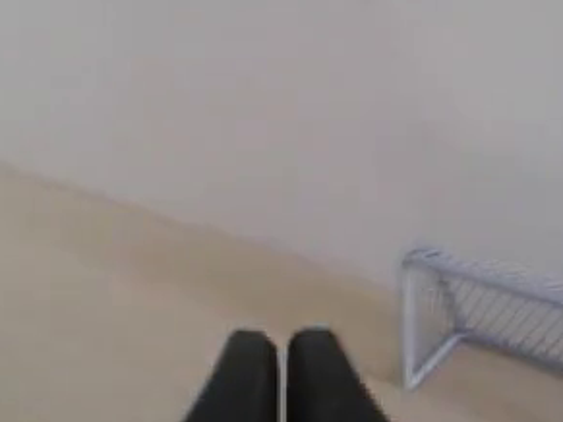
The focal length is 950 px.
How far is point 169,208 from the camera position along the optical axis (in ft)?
3.31

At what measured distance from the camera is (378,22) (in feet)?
2.46

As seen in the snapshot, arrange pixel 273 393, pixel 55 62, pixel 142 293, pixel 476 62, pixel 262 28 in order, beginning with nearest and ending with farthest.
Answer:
pixel 273 393 → pixel 476 62 → pixel 262 28 → pixel 142 293 → pixel 55 62

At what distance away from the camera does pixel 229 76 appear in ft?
2.85

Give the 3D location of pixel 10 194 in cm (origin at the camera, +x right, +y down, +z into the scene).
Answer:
(-31.5, -2.0, 111.8)

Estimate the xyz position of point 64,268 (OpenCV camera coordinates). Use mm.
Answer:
(-215, 56, 958)

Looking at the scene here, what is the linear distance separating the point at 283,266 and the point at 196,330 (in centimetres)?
13.0

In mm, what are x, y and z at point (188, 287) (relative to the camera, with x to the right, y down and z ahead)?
(-88, 72, 913)

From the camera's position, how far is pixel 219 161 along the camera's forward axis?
0.93 meters

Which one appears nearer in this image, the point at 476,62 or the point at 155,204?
the point at 476,62

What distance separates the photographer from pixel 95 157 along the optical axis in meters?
1.04

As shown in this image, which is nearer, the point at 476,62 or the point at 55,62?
the point at 476,62

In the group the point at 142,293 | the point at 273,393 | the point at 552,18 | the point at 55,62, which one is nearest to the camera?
the point at 273,393

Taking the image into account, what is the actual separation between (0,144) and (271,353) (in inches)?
42.49

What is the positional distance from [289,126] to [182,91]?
125mm

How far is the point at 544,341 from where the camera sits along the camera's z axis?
2.533 feet

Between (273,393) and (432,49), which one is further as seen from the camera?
(432,49)

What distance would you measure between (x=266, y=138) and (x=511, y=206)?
240 millimetres

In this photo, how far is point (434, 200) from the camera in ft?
2.62

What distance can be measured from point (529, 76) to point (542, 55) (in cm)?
2.0

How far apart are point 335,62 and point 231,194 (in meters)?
0.21

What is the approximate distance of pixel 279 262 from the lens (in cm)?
94.5

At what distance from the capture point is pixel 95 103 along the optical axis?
99.8 centimetres
